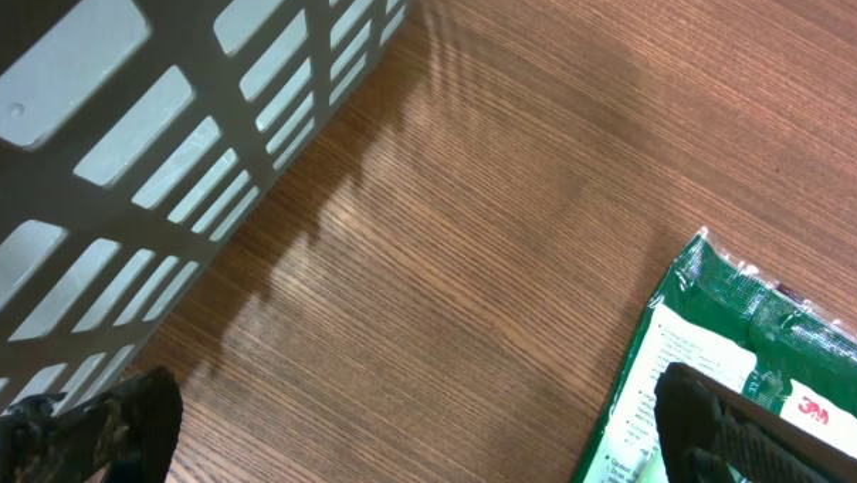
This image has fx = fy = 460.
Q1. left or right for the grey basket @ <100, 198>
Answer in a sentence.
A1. With the gripper as reference, the grey basket @ <100, 198> sits to the left.

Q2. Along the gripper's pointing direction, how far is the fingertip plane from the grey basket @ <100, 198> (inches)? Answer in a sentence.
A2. Depth-wise, along the approach, the grey basket @ <100, 198> lies in front of the fingers by 0.6 in.

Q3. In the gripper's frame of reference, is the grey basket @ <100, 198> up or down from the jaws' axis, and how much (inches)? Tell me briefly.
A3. Move the gripper 1.5 in up.

